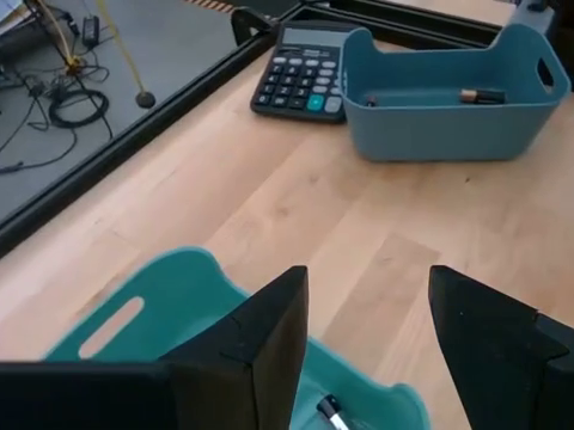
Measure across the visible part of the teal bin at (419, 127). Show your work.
Physical size ≈ 22.1 cm
Edges: (344, 97), (570, 89)
Apparent size = √((570 − 344)² + (97 − 89)²) = 226 px
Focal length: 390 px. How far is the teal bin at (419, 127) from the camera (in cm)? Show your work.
Distance = focal length × physical size / apparent size = 390 × 22.1 / 226 = 38.1 cm
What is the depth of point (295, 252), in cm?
34.5
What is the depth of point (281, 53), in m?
0.493
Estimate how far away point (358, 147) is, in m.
0.396
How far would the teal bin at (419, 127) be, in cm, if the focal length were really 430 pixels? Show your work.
Distance = focal length × physical size / apparent size = 430 × 22.1 / 226 = 42.0 cm
